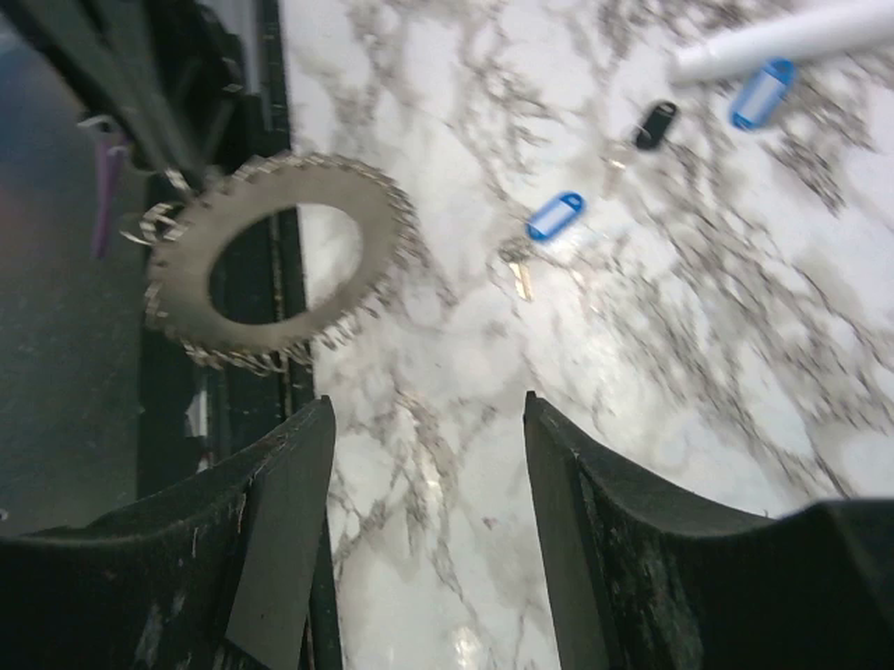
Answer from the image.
The separation between the fingertips and the blue-tagged key at x=553, y=217 measures 289 millimetres.
Relative to my fingers, the black-framed plastic key tag at x=653, y=129 is on my right.
Along the gripper's pointing direction, the black-framed plastic key tag at x=653, y=129 lies ahead of the fingertips by 299 millimetres.
